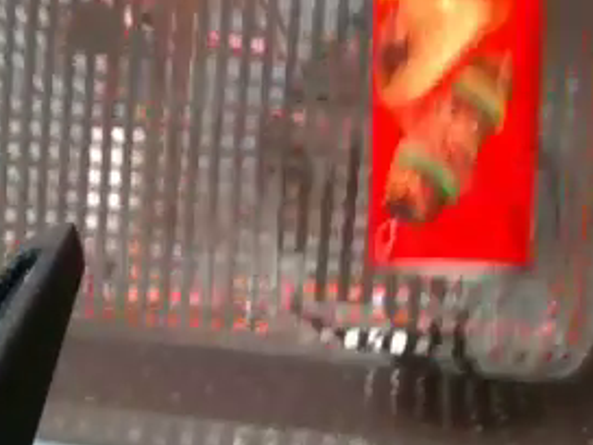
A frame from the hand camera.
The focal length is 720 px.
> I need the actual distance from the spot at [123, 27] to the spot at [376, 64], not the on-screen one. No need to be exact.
135 mm
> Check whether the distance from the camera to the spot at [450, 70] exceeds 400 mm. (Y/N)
N
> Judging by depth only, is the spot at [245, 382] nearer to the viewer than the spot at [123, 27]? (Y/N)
Y
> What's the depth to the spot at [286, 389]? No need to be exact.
295 mm
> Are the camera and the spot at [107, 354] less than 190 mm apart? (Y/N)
N
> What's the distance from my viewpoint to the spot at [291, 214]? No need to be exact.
339 mm
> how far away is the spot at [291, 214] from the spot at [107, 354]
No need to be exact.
104 mm
